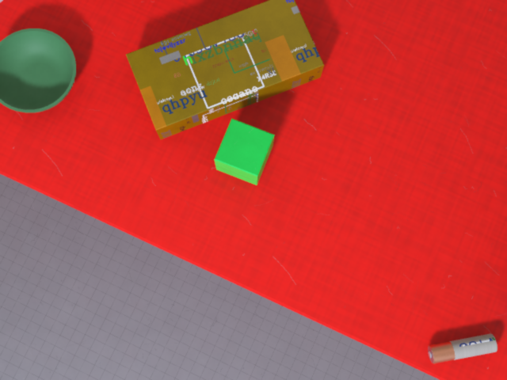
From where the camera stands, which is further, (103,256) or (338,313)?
(103,256)

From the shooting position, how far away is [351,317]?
65.6 cm

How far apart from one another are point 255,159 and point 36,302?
2.594ft

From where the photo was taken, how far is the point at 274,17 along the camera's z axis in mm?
679

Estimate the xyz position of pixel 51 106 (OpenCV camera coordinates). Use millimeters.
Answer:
(-210, -87, 667)

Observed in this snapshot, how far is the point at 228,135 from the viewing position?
2.113 feet

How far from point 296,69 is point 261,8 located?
0.255ft

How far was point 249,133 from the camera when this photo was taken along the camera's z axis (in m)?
0.65

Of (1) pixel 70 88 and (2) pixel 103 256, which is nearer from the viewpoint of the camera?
(1) pixel 70 88

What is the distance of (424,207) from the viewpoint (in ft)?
2.23

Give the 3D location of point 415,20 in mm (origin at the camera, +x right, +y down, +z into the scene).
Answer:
(182, -190, 719)

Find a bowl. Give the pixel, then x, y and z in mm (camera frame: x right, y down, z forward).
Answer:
[35,70], at (-239, -130, 700)

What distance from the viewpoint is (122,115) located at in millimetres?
696

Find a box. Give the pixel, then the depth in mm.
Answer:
(225, 66), 668 mm

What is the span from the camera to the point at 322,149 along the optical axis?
2.264 feet

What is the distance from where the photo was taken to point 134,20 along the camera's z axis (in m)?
0.72

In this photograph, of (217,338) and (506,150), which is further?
(217,338)

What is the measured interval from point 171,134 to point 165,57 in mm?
81

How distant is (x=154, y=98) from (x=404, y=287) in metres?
0.32
